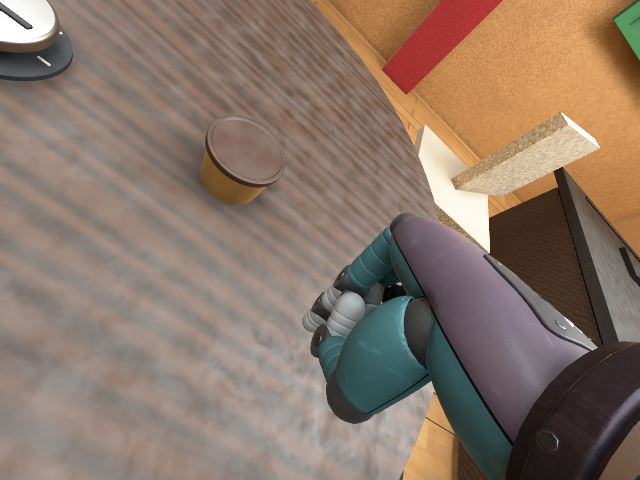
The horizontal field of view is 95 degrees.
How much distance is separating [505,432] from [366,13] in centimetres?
334.4

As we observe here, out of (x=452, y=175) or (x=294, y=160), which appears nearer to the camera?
(x=294, y=160)

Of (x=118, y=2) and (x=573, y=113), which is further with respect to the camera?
(x=573, y=113)

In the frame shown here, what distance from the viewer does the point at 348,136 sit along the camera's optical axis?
646 mm

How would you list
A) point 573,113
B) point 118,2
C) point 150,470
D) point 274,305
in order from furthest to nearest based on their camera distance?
point 573,113 > point 118,2 > point 274,305 > point 150,470

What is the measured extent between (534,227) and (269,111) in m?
1.877

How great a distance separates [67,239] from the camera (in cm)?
29.4

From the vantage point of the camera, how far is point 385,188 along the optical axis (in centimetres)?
64.7

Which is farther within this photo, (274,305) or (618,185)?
(618,185)

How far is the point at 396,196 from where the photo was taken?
2.162ft

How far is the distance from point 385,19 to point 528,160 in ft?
6.896

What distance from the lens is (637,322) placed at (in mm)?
1396

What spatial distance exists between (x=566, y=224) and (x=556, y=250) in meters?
0.174

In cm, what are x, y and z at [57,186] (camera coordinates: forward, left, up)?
(30.7, 27.4, 5.6)

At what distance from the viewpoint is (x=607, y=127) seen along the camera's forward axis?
2684 mm

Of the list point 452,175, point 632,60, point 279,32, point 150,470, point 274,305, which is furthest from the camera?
point 632,60

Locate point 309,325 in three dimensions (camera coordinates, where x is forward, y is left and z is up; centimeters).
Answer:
(18.3, 0.7, -5.3)

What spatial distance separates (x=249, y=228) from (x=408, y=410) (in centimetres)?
36.3

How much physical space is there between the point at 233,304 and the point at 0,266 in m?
0.211

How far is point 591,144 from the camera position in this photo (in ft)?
4.445

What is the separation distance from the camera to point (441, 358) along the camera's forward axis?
79 millimetres

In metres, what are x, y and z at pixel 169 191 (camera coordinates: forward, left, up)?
(0.372, 0.191, 0.061)

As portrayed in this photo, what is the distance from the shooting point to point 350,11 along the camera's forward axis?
8.780ft
